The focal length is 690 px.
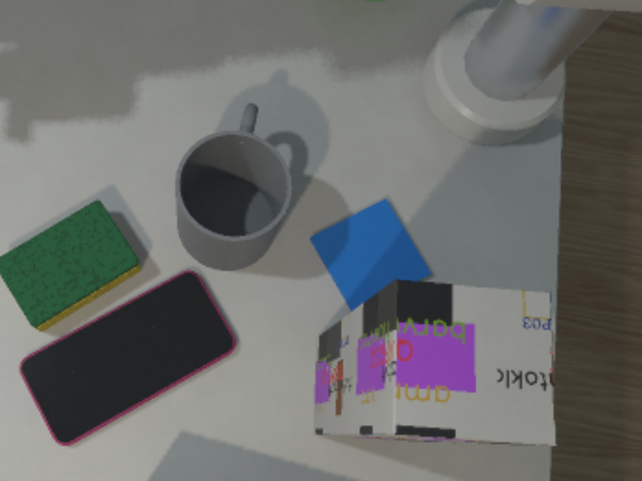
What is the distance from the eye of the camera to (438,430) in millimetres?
309

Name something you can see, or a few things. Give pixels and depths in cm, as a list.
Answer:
- box (439, 367): 31.7 cm
- sponge (67, 266): 46.4 cm
- mug (231, 196): 52.6 cm
- tile (368, 253): 53.1 cm

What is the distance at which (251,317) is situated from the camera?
507 mm

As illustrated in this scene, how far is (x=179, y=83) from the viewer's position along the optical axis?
54.8 centimetres

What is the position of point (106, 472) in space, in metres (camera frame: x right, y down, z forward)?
(-0.149, 0.162, 0.457)

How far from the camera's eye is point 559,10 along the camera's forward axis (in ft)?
1.482

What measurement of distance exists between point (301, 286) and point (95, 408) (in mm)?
175

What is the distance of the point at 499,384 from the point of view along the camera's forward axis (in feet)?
1.049

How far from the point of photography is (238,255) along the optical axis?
1.546ft

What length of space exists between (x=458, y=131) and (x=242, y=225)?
18.9 cm

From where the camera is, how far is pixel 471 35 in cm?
56.5

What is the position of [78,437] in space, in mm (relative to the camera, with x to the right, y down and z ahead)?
(-167, 137, 452)

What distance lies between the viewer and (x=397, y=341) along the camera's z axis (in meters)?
0.316
